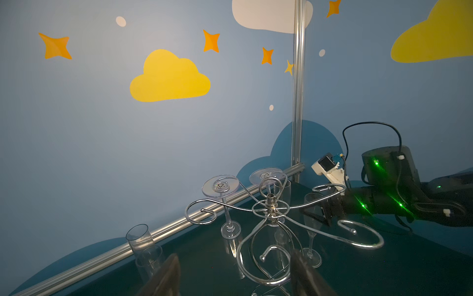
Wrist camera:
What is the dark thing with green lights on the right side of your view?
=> It's a robot arm.
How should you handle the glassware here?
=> Gently, with a light grip
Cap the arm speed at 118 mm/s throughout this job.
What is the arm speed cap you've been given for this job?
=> 118 mm/s
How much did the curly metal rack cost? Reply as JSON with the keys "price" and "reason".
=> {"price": null, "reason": "The photo doesn't show what the rack cost."}
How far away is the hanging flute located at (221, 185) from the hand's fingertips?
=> 215 mm
